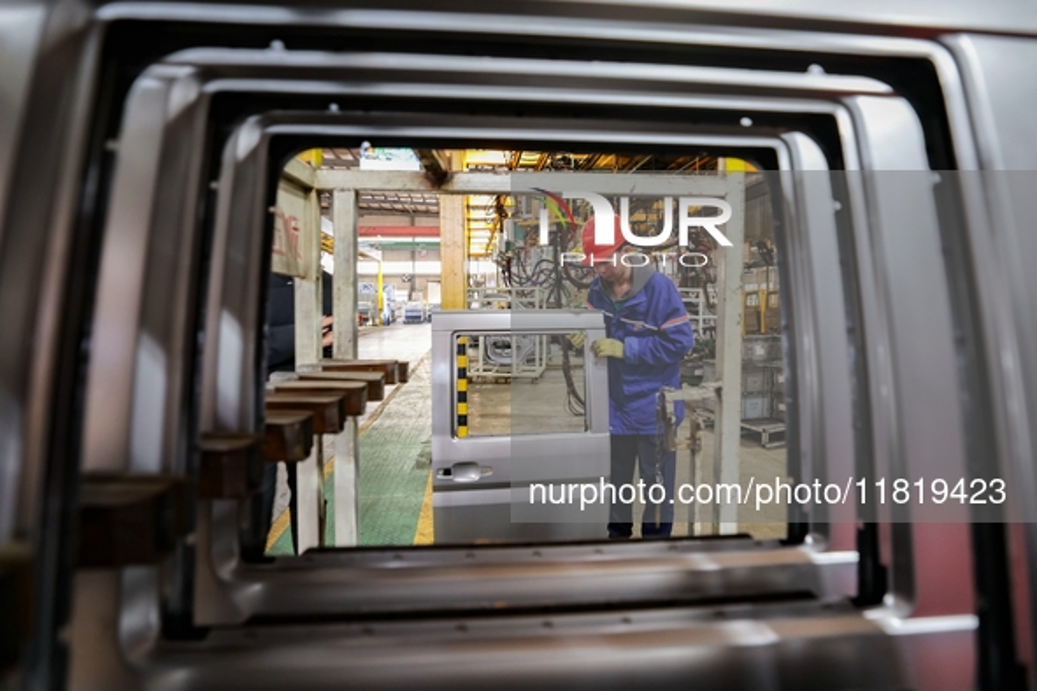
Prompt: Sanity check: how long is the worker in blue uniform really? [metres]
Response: Roughly 1.68 meters.

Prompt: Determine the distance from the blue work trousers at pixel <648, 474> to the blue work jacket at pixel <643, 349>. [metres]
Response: Roughly 0.66 meters.

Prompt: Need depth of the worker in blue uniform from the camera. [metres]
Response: Roughly 3.42 meters.

